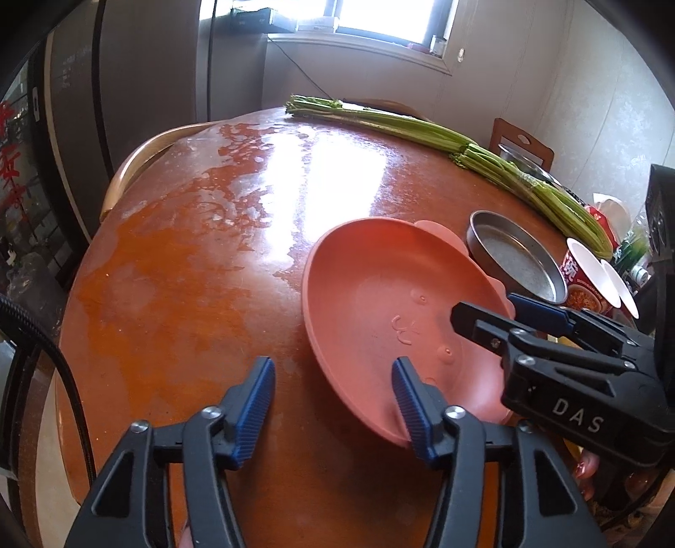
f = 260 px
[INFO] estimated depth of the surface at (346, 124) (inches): 18
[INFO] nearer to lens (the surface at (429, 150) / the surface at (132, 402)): surface at (132, 402)
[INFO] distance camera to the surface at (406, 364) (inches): 4
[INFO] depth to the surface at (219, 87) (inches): 24
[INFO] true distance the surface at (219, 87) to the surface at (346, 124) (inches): 22
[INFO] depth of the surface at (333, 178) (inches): 11
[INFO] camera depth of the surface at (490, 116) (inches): 38
